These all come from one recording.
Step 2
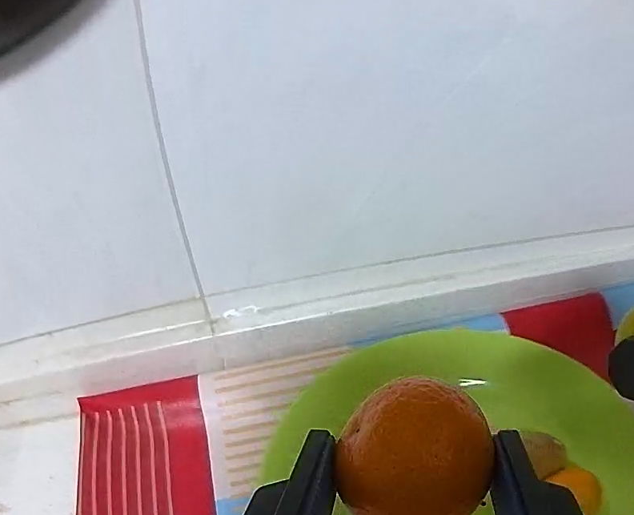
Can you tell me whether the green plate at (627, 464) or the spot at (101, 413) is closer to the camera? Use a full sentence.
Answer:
Of the green plate at (627, 464) and the spot at (101, 413), the lower depth value goes to the green plate at (627, 464).
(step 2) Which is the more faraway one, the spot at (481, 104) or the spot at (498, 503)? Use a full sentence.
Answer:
Between the spot at (481, 104) and the spot at (498, 503), the greater distance from the camera belongs to the spot at (481, 104).
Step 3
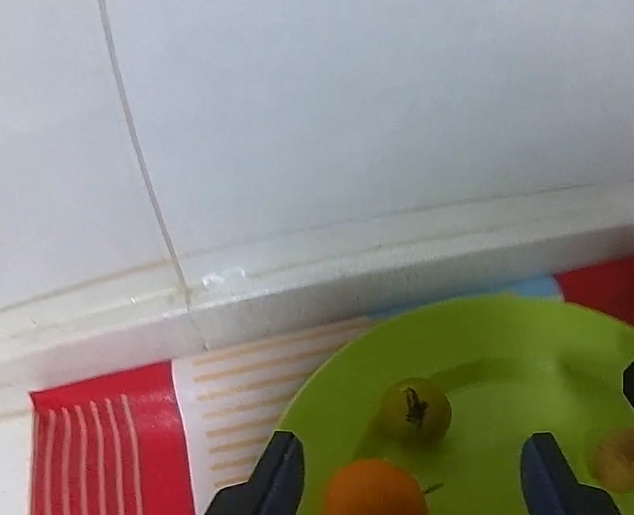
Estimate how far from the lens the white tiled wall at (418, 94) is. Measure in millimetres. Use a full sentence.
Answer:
The range from the camera to the white tiled wall at (418, 94) is 190 mm.
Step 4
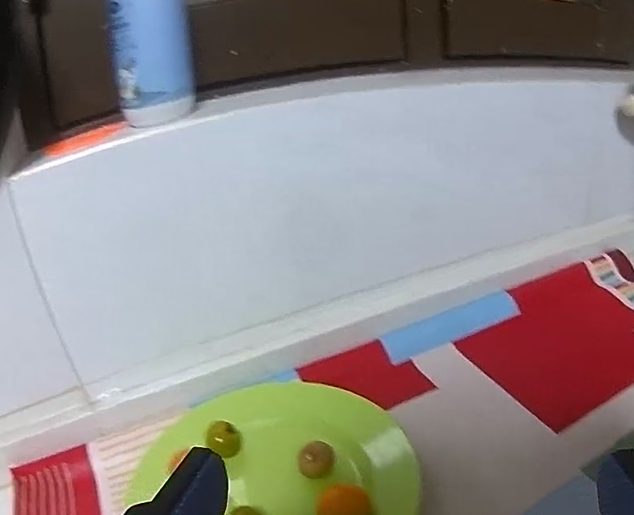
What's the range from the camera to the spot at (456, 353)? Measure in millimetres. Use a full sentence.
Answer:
The estimated depth of the spot at (456, 353) from the camera is 445 mm.
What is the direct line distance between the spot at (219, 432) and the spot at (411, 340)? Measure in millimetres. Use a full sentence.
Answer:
The distance separating the spot at (219, 432) and the spot at (411, 340) is roughly 201 mm.
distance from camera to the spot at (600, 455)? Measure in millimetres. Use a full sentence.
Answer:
The spot at (600, 455) is at a depth of 300 mm.
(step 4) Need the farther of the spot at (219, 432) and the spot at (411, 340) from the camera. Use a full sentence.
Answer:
For the spot at (219, 432) versus the spot at (411, 340), the deeper object is the spot at (411, 340).
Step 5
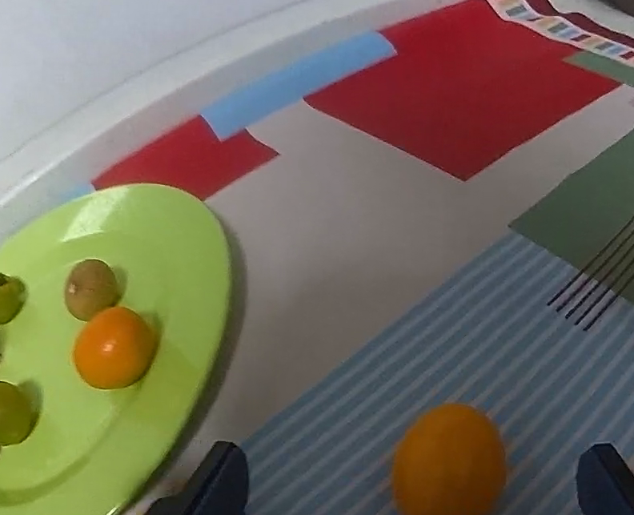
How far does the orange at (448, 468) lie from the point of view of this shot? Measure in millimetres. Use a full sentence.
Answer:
The orange at (448, 468) appears at a camera distance of 112 mm.
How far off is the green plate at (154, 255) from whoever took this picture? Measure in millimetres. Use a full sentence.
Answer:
From the viewpoint of this photo, the green plate at (154, 255) is 232 mm away.
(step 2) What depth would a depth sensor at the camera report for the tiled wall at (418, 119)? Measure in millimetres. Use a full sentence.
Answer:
The estimated depth of the tiled wall at (418, 119) from the camera is 245 mm.
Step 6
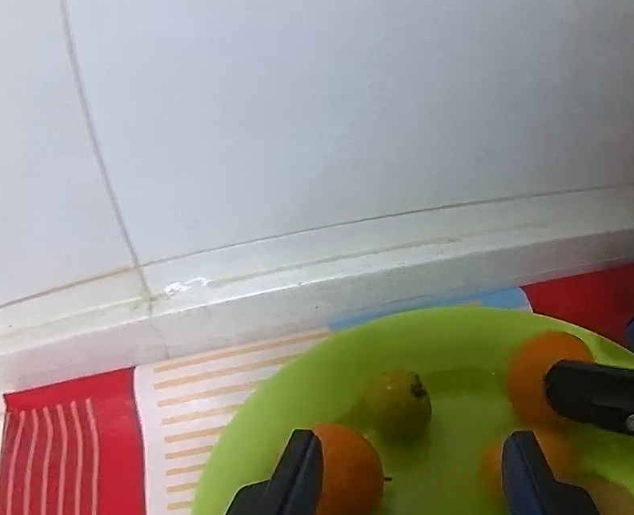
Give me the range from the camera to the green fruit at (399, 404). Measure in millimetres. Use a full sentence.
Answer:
The distance from the camera to the green fruit at (399, 404) comes out to 183 mm.
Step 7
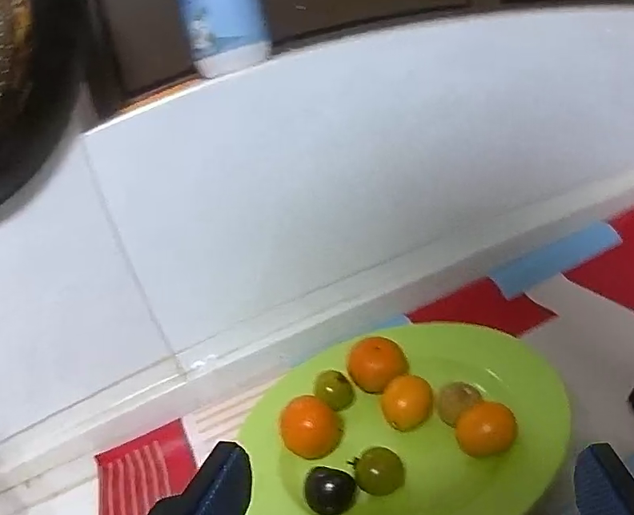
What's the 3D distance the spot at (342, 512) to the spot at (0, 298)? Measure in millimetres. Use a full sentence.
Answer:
From the spot at (342, 512) to the spot at (0, 298) it is 291 mm.
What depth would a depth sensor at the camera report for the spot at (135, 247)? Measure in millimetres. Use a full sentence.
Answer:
The picture puts the spot at (135, 247) at a depth of 346 mm.
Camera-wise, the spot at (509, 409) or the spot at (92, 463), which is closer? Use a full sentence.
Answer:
Between the spot at (509, 409) and the spot at (92, 463), the one closer to the camera is the spot at (509, 409).
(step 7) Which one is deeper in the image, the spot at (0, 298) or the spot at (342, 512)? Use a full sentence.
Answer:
As for the spot at (342, 512) and the spot at (0, 298), the farther away is the spot at (0, 298).
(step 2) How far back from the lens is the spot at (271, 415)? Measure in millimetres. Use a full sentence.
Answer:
Looking through the camera, the spot at (271, 415) is about 278 mm away.
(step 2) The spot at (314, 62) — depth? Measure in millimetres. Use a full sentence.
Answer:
The depth of the spot at (314, 62) is 220 mm.
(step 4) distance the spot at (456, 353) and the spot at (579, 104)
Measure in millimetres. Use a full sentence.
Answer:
The spot at (456, 353) and the spot at (579, 104) are 307 mm apart.
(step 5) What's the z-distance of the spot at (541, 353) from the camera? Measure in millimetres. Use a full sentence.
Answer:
In camera coordinates, the spot at (541, 353) has a depth of 157 mm.
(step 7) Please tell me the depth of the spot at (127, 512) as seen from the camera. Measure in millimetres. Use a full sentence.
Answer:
The range from the camera to the spot at (127, 512) is 296 mm.
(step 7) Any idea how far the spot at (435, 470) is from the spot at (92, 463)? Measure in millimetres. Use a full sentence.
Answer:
A string stretched from the spot at (435, 470) to the spot at (92, 463) would measure 282 mm.
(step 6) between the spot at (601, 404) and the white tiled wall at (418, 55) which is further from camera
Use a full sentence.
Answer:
As for the spot at (601, 404) and the white tiled wall at (418, 55), the farther away is the white tiled wall at (418, 55).
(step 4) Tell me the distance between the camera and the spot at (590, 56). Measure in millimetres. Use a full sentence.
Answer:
The camera sees the spot at (590, 56) at a depth of 531 mm.
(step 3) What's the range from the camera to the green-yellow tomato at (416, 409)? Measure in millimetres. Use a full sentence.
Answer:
The range from the camera to the green-yellow tomato at (416, 409) is 188 mm.
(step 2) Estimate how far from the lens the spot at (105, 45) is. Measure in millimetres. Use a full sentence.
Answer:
The distance from the camera to the spot at (105, 45) is 196 mm.
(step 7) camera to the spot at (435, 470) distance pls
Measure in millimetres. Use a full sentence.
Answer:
The camera is separated from the spot at (435, 470) by 257 mm.
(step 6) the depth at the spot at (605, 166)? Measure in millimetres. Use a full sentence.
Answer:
The camera is separated from the spot at (605, 166) by 228 mm.
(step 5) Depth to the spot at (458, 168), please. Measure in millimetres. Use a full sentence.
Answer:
By my estimate, the spot at (458, 168) is 244 mm from the camera.
